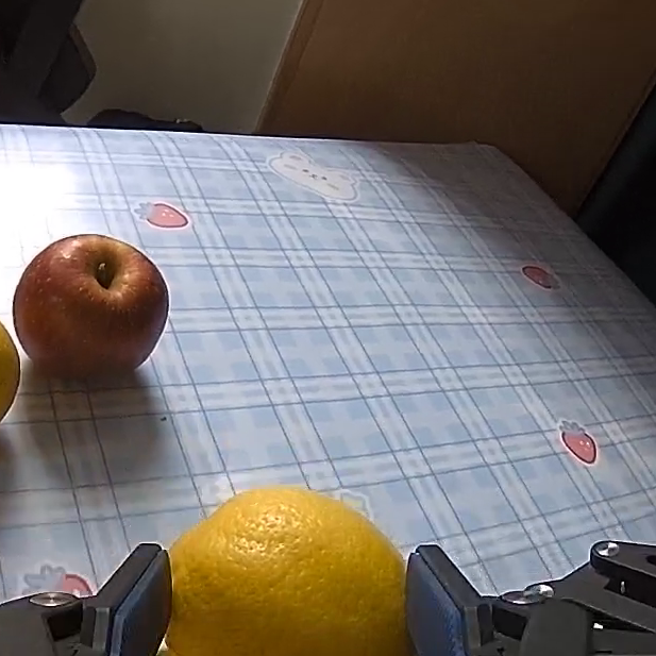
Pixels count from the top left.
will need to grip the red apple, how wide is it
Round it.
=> 3in
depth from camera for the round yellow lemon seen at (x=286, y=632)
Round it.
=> 6in
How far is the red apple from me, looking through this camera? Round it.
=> 12in
